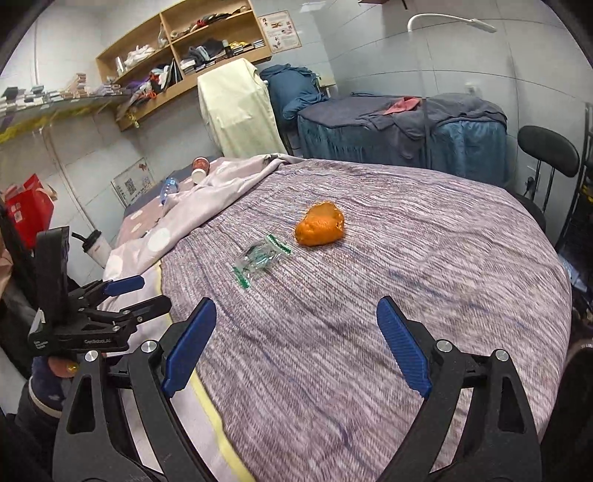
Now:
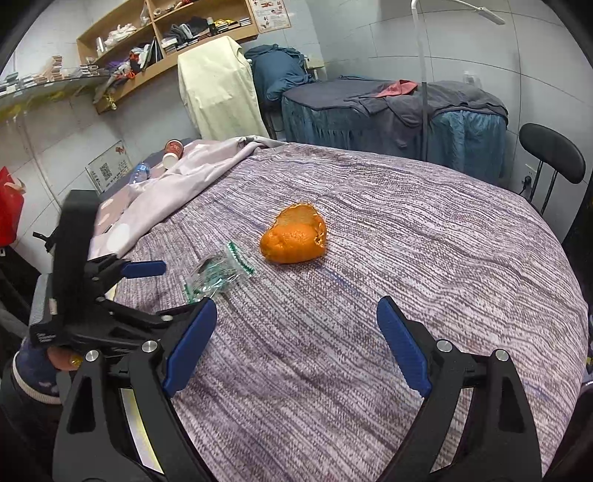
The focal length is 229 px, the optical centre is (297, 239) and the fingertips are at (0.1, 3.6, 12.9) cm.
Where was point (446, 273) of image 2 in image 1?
[432, 243]
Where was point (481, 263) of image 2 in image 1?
[459, 234]
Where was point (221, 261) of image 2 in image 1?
[264, 246]
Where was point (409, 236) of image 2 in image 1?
[405, 221]
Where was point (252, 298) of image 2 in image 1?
[290, 270]
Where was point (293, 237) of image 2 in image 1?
[320, 224]
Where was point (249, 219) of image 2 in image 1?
[282, 219]
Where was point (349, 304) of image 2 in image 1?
[362, 269]
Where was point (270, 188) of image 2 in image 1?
[297, 195]
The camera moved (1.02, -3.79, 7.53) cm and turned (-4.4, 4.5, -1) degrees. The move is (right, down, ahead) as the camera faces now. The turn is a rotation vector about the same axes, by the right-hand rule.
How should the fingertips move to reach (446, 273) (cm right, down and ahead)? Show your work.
In image 1: (432, 243)
Lens distortion: too large to triangulate
Depth by eye ≈ 15.3 cm
Right of the camera ≈ 11.9 cm
Down from the camera ≈ 2.7 cm
Offset = (right, down, depth) - fingertips = (11.9, 2.7, 15.3) - (0.1, 3.6, 12.9) = (11.8, -0.9, 2.4) cm
Between the fingers? no
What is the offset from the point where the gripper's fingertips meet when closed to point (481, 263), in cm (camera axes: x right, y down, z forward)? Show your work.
In image 1: (459, 234)
Lens distortion: too large to triangulate
Depth by eye ≈ 14.2 cm
Right of the camera ≈ 15.1 cm
Down from the camera ≈ 1.9 cm
Offset = (right, down, depth) - fingertips = (15.1, 1.9, 14.2) - (0.1, 3.6, 12.9) = (15.0, -1.7, 1.3) cm
Between the fingers? no
